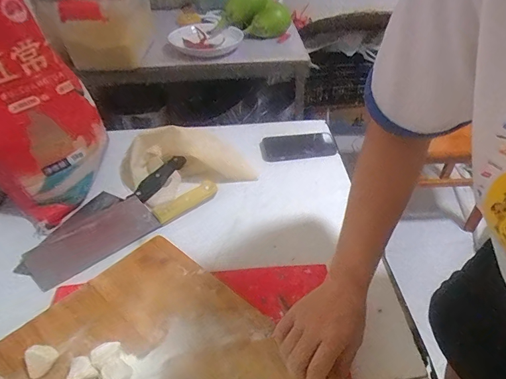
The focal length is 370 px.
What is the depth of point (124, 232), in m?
0.582
